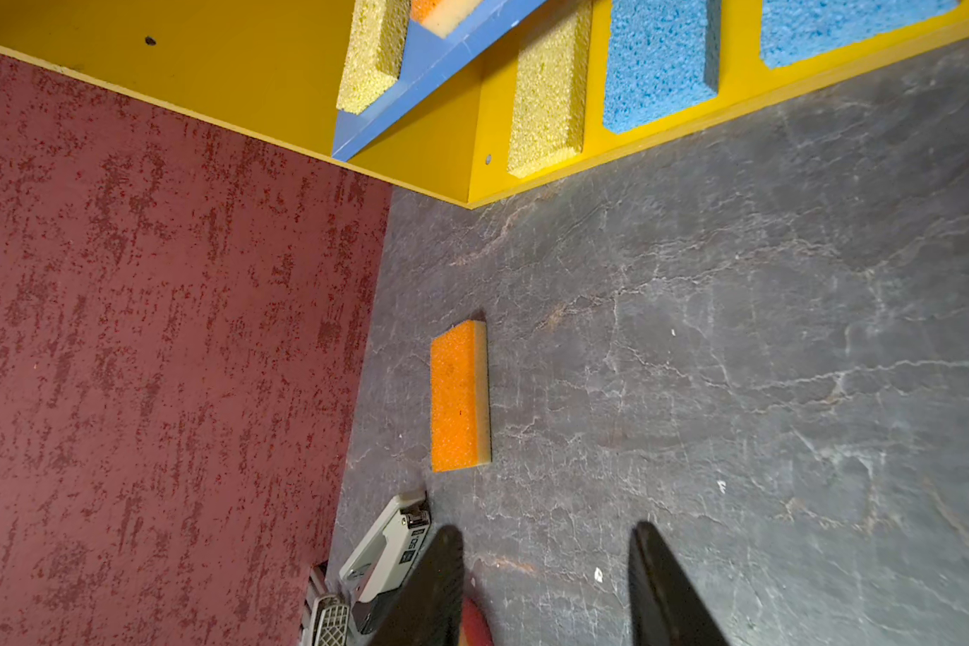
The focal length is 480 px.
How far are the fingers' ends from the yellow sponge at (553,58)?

Distance is 35.4cm.

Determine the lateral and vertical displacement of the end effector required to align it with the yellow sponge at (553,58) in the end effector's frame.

Go 1.0cm right and 6.9cm up.

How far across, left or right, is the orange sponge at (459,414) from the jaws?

From here, 7.0cm left.

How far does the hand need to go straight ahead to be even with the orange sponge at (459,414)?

Roughly 25.9cm.

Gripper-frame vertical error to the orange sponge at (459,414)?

Move 19.0cm down.

